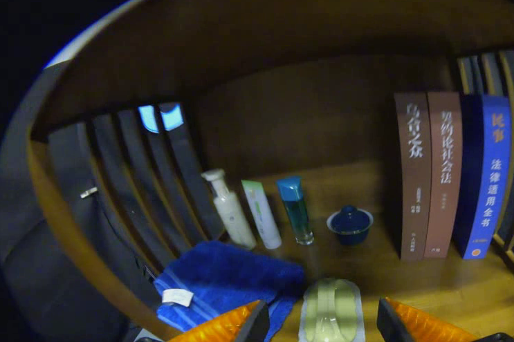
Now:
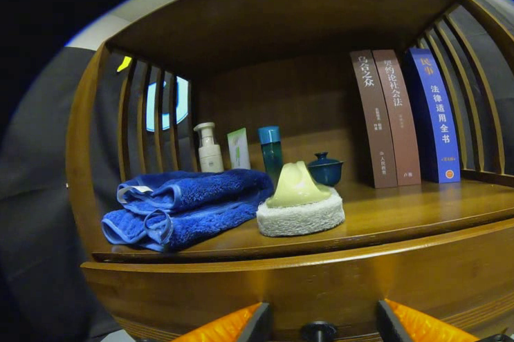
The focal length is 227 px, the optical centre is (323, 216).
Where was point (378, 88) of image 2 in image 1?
[426, 160]
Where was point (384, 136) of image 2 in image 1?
[420, 218]
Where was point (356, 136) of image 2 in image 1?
[389, 174]
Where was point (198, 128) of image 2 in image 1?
[207, 179]
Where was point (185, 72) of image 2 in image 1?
[168, 99]
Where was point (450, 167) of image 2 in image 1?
[479, 247]
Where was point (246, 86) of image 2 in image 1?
[252, 104]
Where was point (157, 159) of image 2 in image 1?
[170, 217]
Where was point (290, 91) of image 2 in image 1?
[309, 111]
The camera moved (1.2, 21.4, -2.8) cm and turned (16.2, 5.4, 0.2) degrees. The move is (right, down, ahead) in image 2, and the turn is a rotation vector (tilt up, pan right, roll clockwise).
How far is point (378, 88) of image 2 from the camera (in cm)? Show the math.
Match in image 1: (426, 160)
Lens distortion: too large to triangulate
Estimated depth ≈ 28.1 cm
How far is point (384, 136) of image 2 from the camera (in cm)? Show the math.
Match in image 1: (420, 218)
Lens distortion: too large to triangulate
Estimated depth ≈ 30.3 cm
